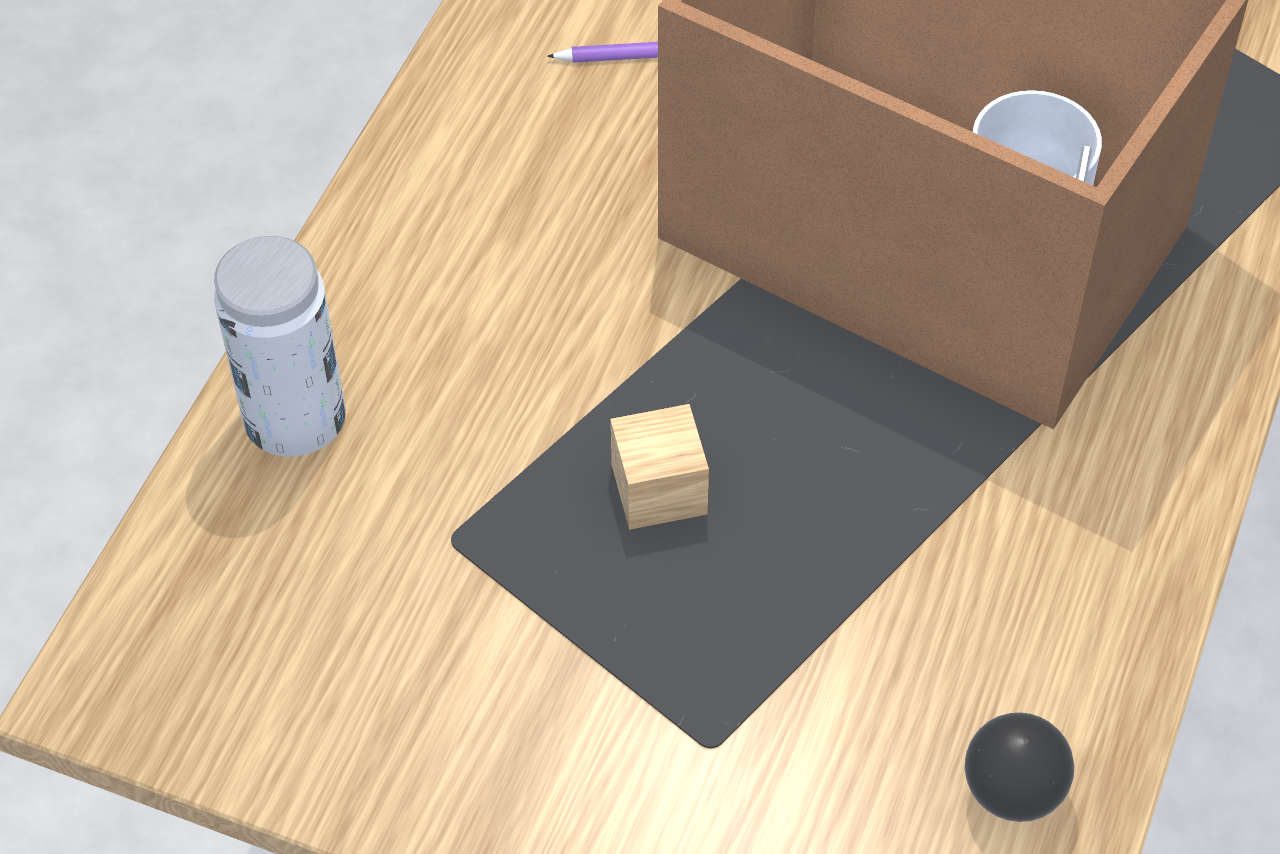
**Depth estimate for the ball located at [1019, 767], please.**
4.5 ft

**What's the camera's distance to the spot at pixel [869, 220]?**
5.0 ft

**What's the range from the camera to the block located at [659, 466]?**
4.9 ft

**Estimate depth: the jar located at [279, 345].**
4.8 ft

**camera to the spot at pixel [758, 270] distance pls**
5.3 ft

